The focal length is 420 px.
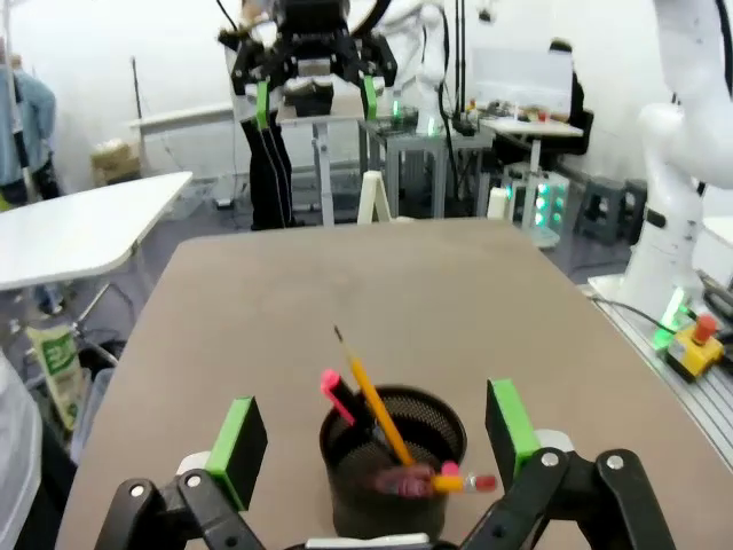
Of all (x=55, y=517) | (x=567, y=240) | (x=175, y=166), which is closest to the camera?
(x=55, y=517)

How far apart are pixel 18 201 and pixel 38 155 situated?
0.324 m

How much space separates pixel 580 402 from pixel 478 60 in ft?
8.201

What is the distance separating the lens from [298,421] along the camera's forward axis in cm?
35.8

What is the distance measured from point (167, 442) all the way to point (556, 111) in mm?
2491

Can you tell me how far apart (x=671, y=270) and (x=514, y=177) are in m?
2.002

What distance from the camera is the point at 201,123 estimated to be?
10.428ft

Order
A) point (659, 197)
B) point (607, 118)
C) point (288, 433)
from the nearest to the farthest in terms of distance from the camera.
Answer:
point (288, 433) < point (659, 197) < point (607, 118)

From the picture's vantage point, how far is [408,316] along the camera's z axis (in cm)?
49.2

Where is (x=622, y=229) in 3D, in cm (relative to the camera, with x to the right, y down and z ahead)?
(192.6, -40.7, 274.7)

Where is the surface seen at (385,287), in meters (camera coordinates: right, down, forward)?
(0.021, 0.005, 0.550)

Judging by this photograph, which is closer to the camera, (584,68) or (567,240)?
(567,240)

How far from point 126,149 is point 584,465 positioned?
381.0 centimetres

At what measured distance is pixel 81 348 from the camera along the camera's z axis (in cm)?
170.3

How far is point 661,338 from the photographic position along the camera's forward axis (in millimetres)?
617

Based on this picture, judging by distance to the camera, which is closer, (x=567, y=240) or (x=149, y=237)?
(x=567, y=240)

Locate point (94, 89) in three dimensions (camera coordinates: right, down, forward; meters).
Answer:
(-2.717, -1.909, 3.154)

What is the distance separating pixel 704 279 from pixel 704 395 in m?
0.428

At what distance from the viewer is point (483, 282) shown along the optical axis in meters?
0.558

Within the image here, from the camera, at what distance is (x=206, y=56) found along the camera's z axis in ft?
10.678

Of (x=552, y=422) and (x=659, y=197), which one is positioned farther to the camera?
(x=659, y=197)

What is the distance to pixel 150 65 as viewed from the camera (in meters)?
3.178

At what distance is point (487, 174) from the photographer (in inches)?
93.27
